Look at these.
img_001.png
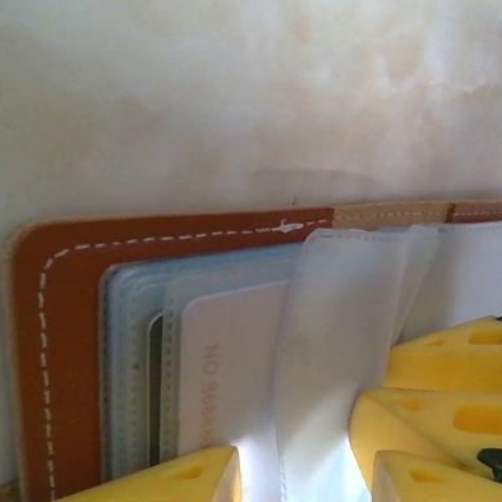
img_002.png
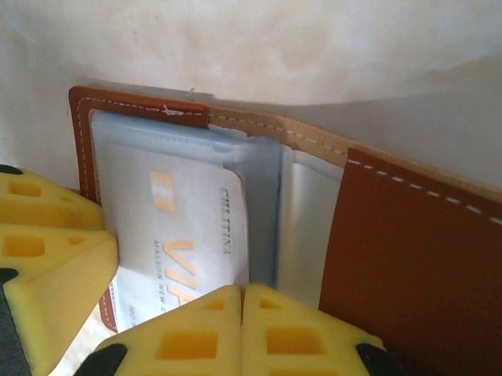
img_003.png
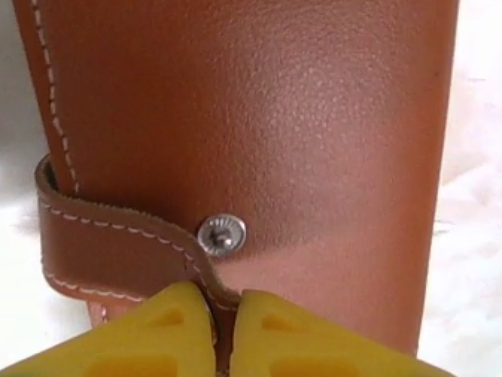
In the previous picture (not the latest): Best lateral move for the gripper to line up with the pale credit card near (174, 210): left.
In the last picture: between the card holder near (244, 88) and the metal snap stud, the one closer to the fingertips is the metal snap stud.
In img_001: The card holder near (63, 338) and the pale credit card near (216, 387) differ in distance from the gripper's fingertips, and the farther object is the card holder.
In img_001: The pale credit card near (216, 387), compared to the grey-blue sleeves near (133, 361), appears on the right side in the image.
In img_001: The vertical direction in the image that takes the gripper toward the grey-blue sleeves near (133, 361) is up.
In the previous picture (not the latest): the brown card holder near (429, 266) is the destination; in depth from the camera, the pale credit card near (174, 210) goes closer
